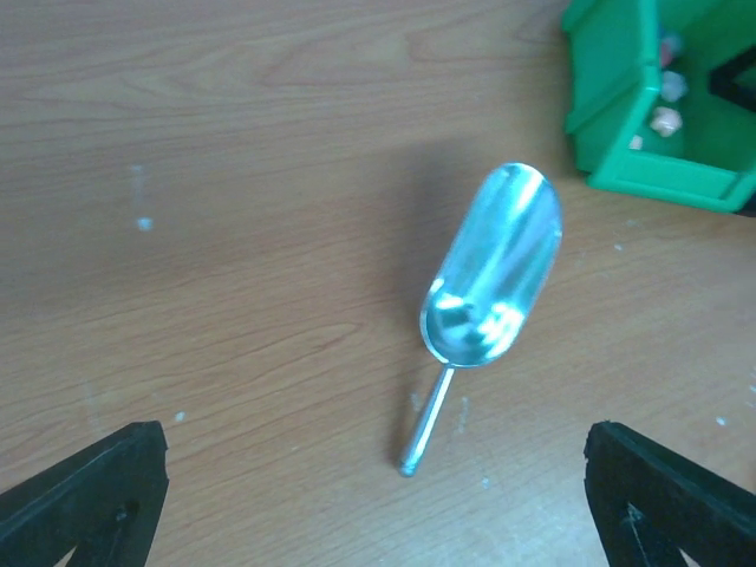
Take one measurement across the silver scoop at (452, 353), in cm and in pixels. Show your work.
Real size ≈ 17.2 cm
Opposite edges: (400, 458), (542, 175)
Size in pixels = √((542 - 400)² + (458 - 175)²) = 317 px
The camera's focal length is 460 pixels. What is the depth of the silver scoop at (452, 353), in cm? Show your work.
Depth = focal length · real size / size in pixels = 460 · 17.2 / 317 = 25.0 cm
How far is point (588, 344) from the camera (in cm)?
30.7
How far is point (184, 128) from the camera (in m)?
0.272
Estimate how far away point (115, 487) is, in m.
0.077
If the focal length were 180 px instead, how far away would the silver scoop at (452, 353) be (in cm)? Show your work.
Depth = focal length · real size / size in pixels = 180 · 17.2 / 317 = 9.8 cm
